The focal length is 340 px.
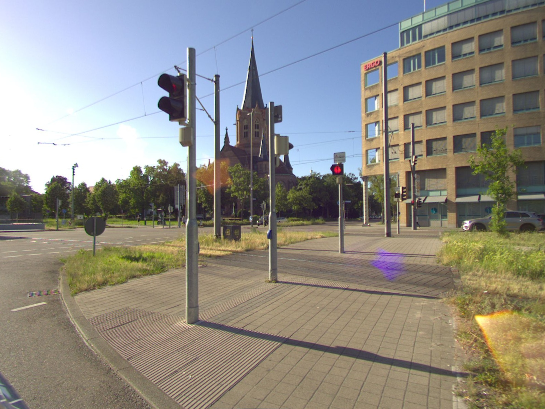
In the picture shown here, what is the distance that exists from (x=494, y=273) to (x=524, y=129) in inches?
1454

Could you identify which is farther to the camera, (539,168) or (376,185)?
(376,185)

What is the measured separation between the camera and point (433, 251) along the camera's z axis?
11.9 metres

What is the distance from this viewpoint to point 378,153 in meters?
46.3

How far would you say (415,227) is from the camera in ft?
125

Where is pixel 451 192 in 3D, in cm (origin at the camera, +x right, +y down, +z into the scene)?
(2042, -140, 3982)

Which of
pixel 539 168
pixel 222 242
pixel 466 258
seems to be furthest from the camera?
pixel 539 168

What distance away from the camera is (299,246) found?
13.8 m

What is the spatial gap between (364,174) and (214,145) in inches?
1433

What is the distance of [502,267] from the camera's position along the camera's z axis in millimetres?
7909

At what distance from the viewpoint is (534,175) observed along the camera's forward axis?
36171 mm

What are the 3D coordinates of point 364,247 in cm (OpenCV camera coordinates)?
(354, 162, 1332)

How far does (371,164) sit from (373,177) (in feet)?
7.70

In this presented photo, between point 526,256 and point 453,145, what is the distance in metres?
36.2

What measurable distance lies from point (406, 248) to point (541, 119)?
109 ft

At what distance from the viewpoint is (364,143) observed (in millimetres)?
47673

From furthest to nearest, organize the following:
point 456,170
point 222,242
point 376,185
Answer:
1. point 376,185
2. point 456,170
3. point 222,242

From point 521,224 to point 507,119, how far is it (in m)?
17.7

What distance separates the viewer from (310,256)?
432 inches

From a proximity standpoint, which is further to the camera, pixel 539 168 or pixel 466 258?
pixel 539 168

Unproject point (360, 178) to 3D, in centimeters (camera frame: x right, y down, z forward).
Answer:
(1468, -429, 5771)

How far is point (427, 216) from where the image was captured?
42.0 metres

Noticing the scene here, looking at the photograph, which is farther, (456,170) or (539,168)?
(456,170)
